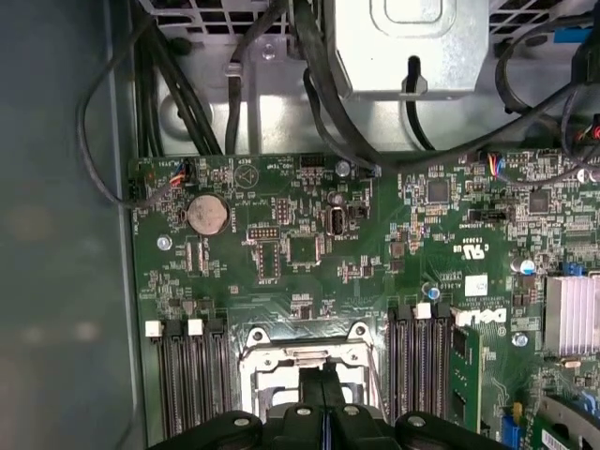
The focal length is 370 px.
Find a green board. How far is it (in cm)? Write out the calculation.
Location: (315, 250)
Opposite edges: (137, 299), (543, 294)
Span in the image = sqrt((543 - 137)^2 + (299 - 294)^2) = 406 px
True span: about 22.5 cm
Distance from the camera = focal length * true span / span in the image = 370 * 22.5 / 406 = 20.5 cm
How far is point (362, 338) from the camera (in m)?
0.20
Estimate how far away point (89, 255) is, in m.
0.15
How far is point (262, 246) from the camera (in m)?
0.20
